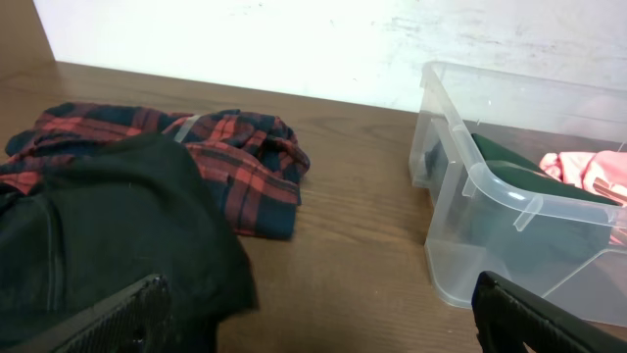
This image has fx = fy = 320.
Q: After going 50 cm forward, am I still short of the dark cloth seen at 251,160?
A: no
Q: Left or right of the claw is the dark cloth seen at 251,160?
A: For the dark cloth seen at 251,160, it's left.
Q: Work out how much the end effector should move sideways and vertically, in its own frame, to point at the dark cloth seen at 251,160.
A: Shift 6.3 cm left and 5.0 cm down.
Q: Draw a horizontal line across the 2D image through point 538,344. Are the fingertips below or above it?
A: In the 2D image, the fingertips are above point 538,344.
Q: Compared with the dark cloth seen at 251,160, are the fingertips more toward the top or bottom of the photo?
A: The fingertips are nearer the bottom of the photo than the dark cloth seen at 251,160.
